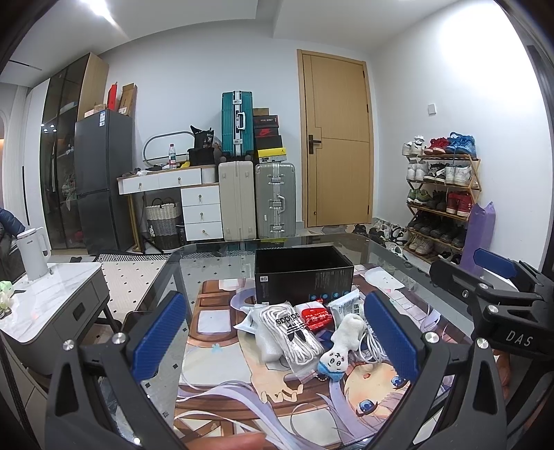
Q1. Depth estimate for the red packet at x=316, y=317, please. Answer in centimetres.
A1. approx. 30.2 cm

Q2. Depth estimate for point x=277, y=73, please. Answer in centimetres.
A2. approx. 189.9 cm

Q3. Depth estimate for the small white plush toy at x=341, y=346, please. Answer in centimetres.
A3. approx. 22.6 cm

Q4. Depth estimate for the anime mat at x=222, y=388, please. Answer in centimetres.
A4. approx. 19.8 cm

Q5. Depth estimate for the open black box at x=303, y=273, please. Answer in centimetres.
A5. approx. 34.8 cm

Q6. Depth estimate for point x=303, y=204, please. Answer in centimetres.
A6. approx. 236.4 cm

